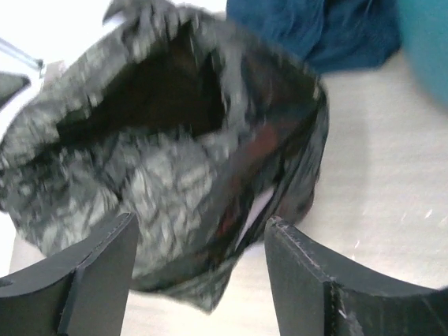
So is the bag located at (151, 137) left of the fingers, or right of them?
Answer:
left
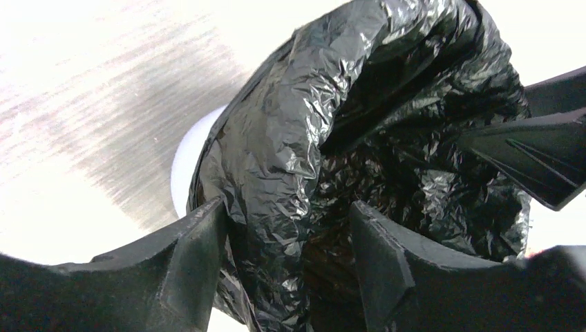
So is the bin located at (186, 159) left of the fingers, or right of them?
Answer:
left
